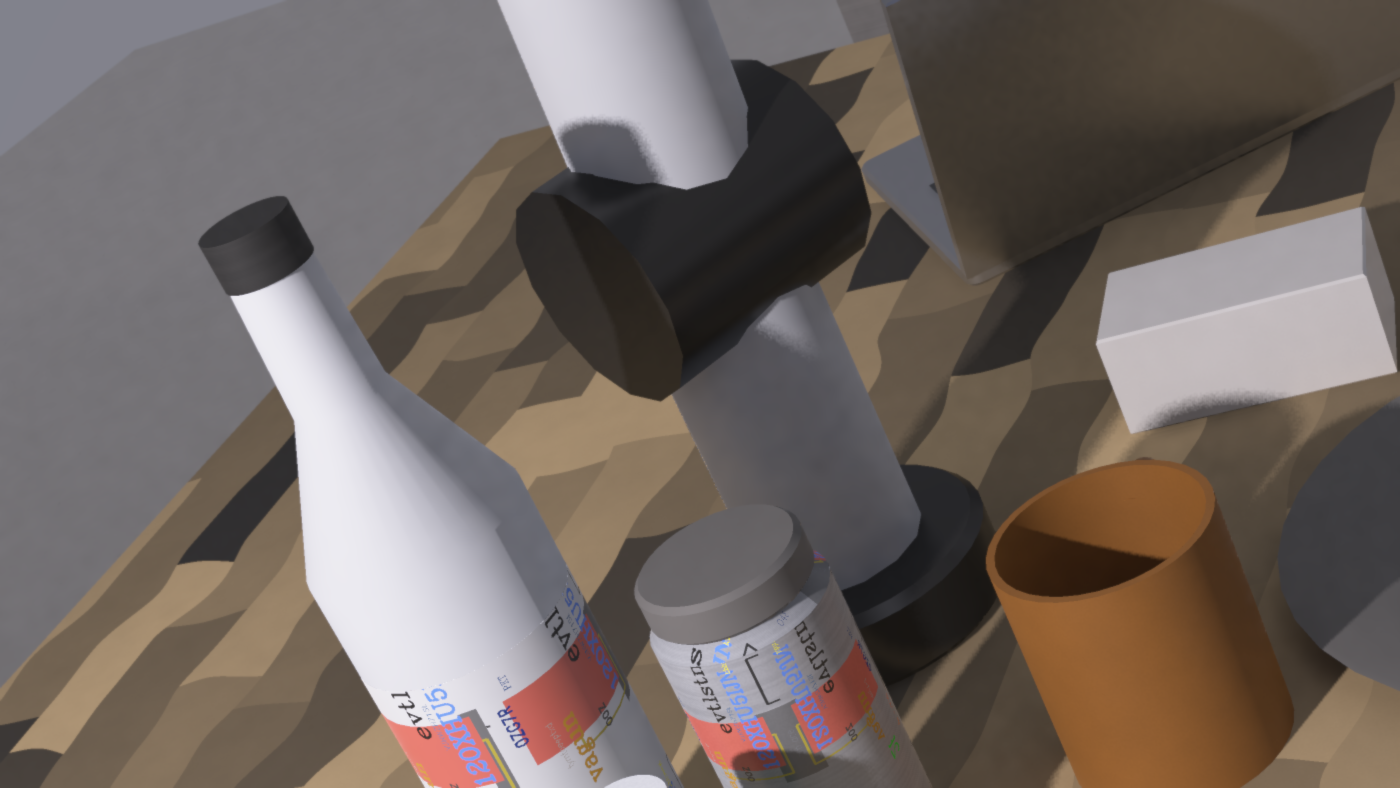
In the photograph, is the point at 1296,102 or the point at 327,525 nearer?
the point at 327,525

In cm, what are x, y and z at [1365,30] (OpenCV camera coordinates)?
(33.2, -18.1, 113.5)

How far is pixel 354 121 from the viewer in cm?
495.8

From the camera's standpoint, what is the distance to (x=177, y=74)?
20.170 ft

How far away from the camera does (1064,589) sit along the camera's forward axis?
0.795 metres

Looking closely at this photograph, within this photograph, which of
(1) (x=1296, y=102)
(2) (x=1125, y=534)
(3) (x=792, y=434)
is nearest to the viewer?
(2) (x=1125, y=534)

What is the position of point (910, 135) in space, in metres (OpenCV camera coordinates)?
(0.128, -0.157, 1.384)

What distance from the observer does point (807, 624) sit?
70.6 centimetres

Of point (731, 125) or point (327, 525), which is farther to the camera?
point (731, 125)

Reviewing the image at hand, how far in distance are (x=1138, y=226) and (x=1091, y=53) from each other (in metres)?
0.107

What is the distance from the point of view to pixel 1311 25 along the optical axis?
1.119 metres

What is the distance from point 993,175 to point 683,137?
340 millimetres

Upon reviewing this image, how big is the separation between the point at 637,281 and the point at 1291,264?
298mm

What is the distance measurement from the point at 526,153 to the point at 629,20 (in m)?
0.896

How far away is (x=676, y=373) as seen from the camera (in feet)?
2.711

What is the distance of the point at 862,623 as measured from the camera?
2.852 ft

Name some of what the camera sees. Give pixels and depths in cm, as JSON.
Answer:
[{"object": "mug", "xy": [1147, 641], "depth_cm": 72.3}, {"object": "block", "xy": [1248, 322], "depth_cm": 93.1}]

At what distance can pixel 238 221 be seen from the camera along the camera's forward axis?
68.6 centimetres
